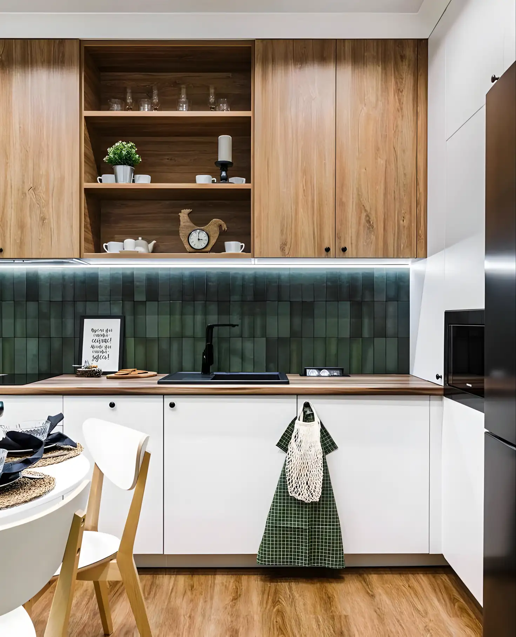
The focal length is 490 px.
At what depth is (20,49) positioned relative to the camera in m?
2.54

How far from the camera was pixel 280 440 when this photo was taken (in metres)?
2.32

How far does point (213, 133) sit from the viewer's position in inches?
113

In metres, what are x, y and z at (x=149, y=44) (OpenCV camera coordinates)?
(-0.56, -1.42, 2.55)

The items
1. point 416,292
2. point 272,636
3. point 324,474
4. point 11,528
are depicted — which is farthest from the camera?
point 416,292

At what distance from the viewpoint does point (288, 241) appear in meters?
2.53

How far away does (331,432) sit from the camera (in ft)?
7.68

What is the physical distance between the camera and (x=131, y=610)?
200cm

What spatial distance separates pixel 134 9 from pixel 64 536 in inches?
97.8

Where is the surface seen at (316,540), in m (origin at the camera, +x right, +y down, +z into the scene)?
(0.27, 1.03, 2.28)

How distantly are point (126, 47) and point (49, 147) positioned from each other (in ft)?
2.19

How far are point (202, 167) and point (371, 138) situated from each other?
0.99 meters

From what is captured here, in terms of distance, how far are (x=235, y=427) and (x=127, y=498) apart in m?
0.61

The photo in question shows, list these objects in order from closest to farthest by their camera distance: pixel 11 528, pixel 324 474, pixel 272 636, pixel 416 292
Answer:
pixel 11 528, pixel 272 636, pixel 324 474, pixel 416 292

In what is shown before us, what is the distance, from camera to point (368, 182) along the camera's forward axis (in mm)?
2533

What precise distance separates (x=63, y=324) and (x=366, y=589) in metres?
2.16

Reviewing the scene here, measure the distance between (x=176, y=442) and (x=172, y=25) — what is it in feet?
6.87

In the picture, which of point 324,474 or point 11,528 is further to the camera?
point 324,474

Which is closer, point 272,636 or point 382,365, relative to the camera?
point 272,636

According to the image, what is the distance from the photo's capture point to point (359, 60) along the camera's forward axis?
253 centimetres

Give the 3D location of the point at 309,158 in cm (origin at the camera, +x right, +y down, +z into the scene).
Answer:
(27, -83, 253)

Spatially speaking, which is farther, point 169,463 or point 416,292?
point 416,292

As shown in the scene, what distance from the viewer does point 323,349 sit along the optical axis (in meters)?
2.93
